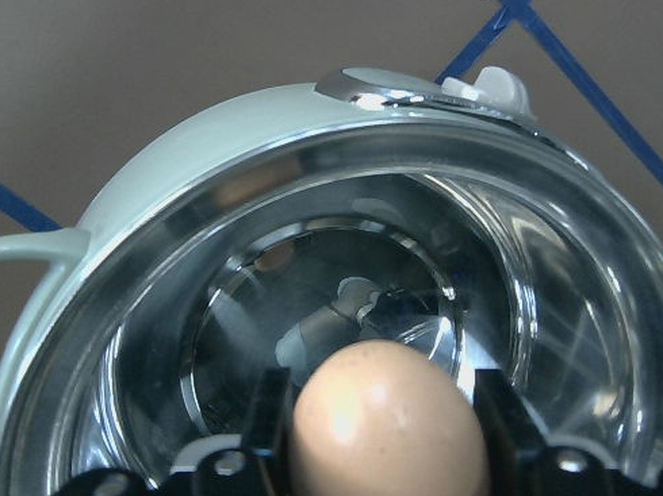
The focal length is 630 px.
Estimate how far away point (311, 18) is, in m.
0.302
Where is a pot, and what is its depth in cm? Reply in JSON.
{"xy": [306, 219], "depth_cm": 27.0}
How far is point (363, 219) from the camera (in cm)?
27.8
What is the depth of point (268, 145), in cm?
18.1
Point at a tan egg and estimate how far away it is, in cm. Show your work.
Location: (387, 431)
Edges: (292, 421), (478, 421)
Apparent span = 478 - 292 = 186 px
Physical span ≈ 4.0 cm
Depth = focal length × physical span / apparent span = 630 × 4.0 / 186 = 13.5 cm
